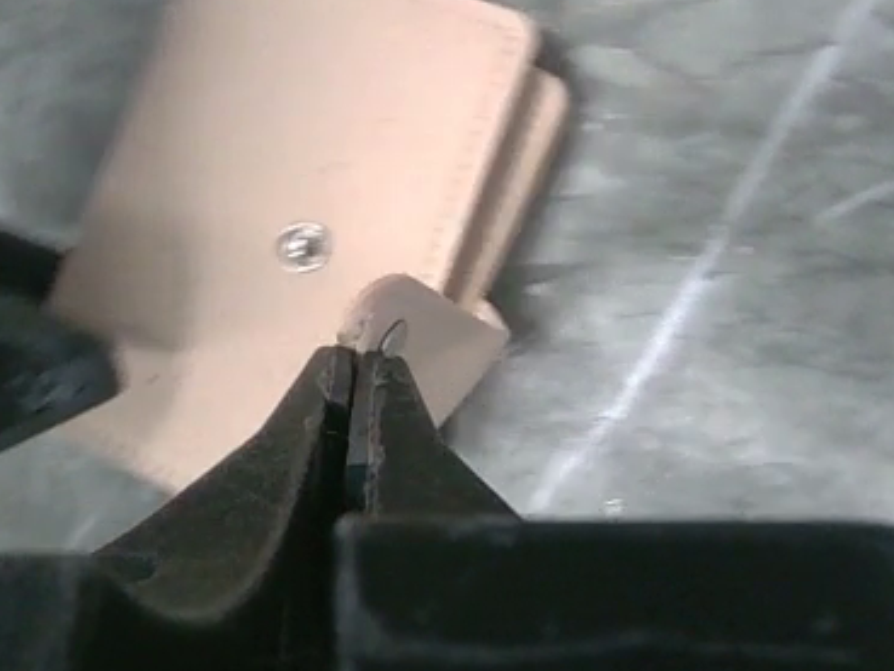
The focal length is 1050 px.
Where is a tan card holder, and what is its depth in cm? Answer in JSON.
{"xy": [318, 185], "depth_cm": 19.1}
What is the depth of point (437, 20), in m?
0.184
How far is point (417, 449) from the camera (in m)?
0.104
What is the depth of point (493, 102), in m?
0.179
